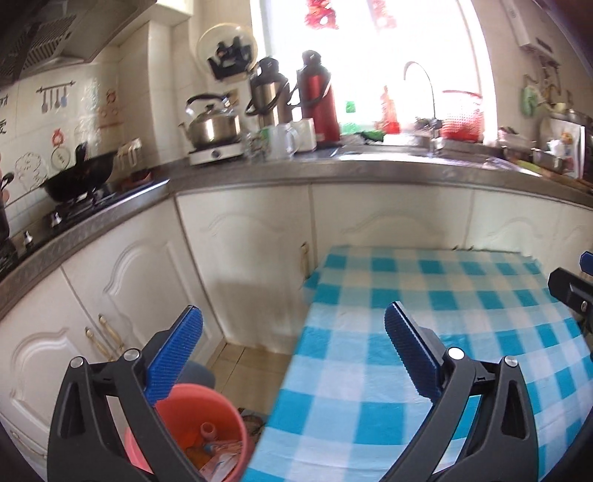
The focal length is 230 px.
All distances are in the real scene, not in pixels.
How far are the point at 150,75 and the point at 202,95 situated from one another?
0.341 m

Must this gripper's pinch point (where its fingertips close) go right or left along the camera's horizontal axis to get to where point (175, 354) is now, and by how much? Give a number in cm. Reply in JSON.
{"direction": "left", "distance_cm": 5.0}

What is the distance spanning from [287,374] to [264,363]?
71.8cm

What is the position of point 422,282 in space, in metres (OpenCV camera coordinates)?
(0.253, 0.078, 0.389)

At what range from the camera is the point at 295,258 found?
61.2 cm

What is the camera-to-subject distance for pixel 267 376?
0.818 metres

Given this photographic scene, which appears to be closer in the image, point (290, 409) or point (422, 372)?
point (422, 372)

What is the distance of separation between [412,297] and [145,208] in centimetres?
66.1

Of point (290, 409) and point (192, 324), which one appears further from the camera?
point (290, 409)

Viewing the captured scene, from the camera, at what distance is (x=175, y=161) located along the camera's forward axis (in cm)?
88.2

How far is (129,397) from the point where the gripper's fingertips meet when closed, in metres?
0.101

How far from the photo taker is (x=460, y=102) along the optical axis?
24.18 inches

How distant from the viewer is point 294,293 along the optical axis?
0.675m

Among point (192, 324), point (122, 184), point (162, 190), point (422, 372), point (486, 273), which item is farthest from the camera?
point (122, 184)

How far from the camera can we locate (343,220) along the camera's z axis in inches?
20.79

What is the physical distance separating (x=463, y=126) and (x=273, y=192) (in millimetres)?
878

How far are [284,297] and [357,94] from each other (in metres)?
0.949

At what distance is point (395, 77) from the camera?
0.766m

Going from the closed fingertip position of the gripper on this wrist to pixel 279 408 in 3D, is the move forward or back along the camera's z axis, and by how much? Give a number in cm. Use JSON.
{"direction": "forward", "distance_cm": 8.1}

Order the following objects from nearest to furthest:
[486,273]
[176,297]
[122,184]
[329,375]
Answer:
[329,375], [486,273], [176,297], [122,184]

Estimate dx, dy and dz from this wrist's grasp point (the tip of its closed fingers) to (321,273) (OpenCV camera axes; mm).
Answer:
(59, 28, 331)

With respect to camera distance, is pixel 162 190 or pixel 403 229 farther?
pixel 162 190

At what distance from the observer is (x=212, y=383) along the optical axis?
429 millimetres

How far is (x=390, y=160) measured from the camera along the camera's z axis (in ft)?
1.360

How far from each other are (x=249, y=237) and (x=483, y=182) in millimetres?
620

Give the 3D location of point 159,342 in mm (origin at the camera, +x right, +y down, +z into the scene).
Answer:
(-55, 41, 75)

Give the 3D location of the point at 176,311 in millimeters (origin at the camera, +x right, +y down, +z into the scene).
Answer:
(-377, 224, 642)
